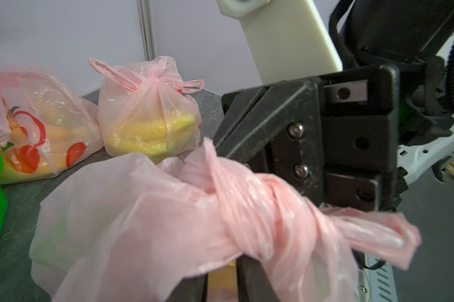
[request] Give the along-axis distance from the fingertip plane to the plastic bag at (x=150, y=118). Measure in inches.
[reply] ~11.2 in
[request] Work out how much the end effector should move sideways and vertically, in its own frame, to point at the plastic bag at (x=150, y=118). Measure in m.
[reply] 0.133 m to the left; 0.043 m down
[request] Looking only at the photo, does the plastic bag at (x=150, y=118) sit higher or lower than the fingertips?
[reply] higher
